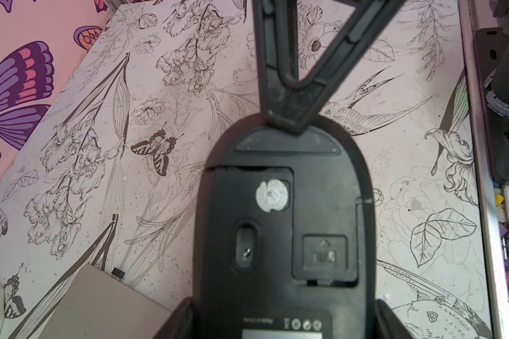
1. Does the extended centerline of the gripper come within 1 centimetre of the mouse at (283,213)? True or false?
false
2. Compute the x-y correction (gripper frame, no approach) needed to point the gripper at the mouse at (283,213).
left by 0.1 centimetres / up by 3.4 centimetres
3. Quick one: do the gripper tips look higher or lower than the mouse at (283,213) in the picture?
lower
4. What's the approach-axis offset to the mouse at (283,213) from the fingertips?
0.7 centimetres
